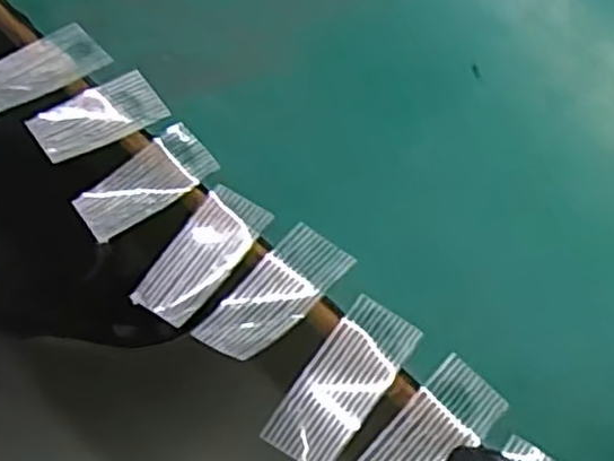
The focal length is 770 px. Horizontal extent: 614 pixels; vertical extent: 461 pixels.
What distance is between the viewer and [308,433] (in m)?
0.203

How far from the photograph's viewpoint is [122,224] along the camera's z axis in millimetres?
231

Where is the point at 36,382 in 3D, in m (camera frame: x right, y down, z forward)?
(-0.331, 0.186, 0.962)

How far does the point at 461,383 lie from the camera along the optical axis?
207mm

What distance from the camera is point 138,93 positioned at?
0.248 meters

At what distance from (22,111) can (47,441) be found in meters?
1.140

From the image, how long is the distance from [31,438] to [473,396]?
1.155 meters

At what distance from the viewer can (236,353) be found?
0.668ft

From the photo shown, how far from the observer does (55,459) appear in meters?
1.290

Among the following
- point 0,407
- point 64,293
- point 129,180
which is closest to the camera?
point 129,180

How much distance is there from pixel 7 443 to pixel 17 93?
1.072 m

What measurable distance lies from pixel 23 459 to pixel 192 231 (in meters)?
1.135

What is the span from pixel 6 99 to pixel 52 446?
115.1 cm

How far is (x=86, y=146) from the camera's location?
240mm

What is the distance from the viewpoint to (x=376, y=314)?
21.3cm

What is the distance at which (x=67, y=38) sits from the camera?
252mm

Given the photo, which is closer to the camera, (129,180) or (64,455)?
(129,180)

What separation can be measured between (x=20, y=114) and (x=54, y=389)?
78.8 cm

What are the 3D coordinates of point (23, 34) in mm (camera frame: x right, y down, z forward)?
(-94, -65, 260)

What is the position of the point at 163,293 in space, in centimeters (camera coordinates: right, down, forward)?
(-4.1, 1.8, 22.0)

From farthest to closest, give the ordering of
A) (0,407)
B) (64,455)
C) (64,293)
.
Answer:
(64,455)
(0,407)
(64,293)

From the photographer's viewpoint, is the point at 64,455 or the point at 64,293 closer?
the point at 64,293
